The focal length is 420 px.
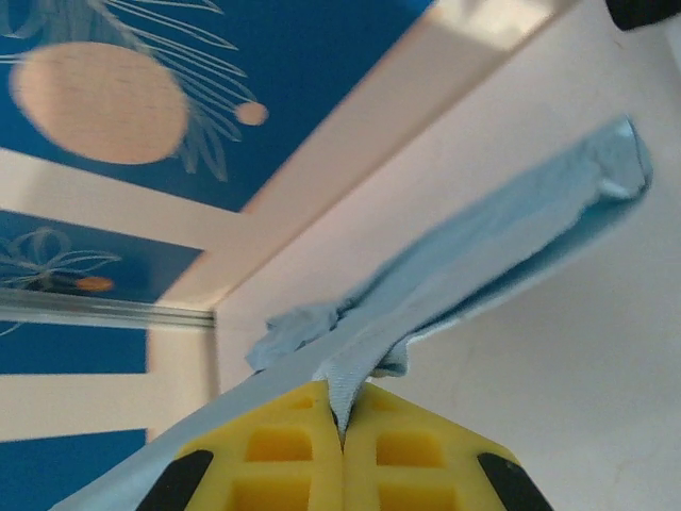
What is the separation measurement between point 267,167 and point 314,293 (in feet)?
0.730

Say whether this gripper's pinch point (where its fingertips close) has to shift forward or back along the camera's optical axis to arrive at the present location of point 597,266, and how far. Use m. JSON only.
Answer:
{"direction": "forward", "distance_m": 0.295}

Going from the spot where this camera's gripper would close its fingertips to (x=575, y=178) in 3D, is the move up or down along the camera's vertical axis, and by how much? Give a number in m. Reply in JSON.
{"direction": "up", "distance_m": 0.111}

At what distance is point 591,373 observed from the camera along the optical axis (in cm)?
37.7

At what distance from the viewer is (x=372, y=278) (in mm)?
601

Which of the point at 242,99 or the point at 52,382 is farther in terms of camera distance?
the point at 52,382

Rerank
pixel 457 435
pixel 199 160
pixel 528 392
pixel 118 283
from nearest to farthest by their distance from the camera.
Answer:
pixel 457 435
pixel 528 392
pixel 199 160
pixel 118 283

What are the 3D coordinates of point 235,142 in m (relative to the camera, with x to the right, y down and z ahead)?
(-0.135, -0.149, 0.547)

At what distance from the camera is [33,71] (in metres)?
0.413

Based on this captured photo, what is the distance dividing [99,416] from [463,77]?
32.99 inches

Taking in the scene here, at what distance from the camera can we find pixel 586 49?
0.433m

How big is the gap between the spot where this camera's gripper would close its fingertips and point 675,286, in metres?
0.373

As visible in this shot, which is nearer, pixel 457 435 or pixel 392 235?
pixel 457 435

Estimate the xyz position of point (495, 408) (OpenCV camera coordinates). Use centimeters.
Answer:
(16.5, 16.1, 43.7)

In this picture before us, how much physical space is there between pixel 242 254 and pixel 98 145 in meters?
0.336

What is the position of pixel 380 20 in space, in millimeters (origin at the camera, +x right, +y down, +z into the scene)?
(44, -249, 440)

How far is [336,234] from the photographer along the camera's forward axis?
0.684 m

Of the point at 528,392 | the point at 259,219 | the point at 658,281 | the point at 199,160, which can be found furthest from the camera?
the point at 259,219

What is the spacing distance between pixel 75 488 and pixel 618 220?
34.71 inches

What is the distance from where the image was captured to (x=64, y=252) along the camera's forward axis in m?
0.682

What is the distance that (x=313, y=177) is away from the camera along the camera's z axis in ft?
2.093

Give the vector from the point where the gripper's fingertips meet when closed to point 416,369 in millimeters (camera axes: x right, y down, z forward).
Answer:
(96, 109, 426)

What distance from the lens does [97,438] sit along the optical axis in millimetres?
754

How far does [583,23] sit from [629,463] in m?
0.430

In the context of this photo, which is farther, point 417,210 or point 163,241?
point 163,241

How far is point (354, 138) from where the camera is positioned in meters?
0.584

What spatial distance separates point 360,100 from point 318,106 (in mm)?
53
